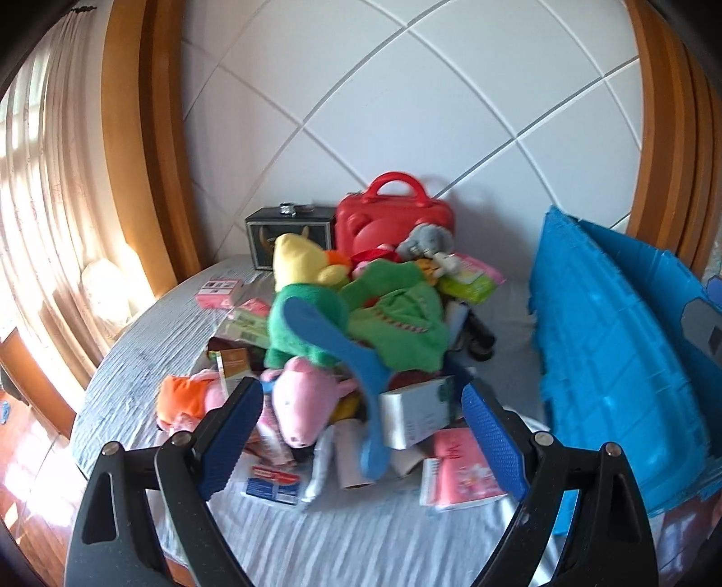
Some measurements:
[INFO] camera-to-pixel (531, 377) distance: 17.8 inches
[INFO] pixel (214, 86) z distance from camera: 22.6 inches
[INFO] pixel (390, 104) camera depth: 22.2 inches
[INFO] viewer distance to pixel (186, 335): 23.1 inches
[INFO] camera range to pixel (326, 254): 15.2 inches
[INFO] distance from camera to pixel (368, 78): 21.0 inches
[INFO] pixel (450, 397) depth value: 14.7 inches
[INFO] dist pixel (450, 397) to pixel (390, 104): 26.2 inches
